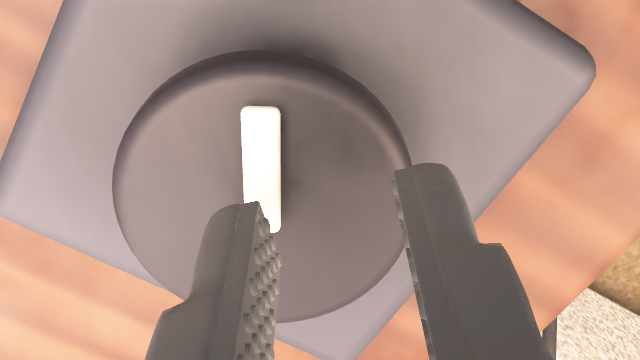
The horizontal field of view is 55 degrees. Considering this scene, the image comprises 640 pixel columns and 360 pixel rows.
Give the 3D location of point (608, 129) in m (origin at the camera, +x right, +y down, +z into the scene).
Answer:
(0.082, -0.014, 0.174)

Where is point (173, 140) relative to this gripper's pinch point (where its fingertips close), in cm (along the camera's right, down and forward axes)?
(-3.4, -0.8, -0.5)

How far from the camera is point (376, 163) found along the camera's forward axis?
0.435ft

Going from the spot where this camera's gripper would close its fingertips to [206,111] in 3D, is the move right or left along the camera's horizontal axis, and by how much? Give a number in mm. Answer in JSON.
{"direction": "left", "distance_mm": 26}

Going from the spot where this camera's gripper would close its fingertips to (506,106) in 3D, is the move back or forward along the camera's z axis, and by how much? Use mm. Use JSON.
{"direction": "forward", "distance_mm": 27}

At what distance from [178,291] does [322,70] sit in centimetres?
6.5

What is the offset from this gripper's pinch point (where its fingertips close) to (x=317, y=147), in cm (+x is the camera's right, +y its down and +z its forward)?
(-0.3, -0.6, -0.4)

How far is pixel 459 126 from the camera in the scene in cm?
16.4

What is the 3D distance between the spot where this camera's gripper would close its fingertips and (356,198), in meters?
0.008

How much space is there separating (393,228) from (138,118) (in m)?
0.061

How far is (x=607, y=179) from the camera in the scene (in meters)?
0.182

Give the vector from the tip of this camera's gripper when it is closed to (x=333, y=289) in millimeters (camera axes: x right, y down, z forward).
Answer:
(1, 28, 15)

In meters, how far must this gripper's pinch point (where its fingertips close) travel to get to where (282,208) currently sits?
0.014

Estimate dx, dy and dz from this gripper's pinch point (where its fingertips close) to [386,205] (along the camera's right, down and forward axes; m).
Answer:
(0.012, 0.007, 0.003)

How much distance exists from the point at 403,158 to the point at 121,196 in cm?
6.3

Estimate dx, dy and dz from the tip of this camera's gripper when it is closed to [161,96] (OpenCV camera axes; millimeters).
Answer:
(-35, -16, -8)

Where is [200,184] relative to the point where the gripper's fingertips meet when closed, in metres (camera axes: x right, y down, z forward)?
(-0.029, 0.002, 0.001)

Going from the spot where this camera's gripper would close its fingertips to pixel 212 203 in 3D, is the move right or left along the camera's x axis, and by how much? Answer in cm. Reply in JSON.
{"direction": "left", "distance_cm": 2.7}

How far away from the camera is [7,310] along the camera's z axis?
20.8 cm

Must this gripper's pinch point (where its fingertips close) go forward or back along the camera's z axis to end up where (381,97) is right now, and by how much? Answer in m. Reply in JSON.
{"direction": "forward", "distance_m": 0.026}
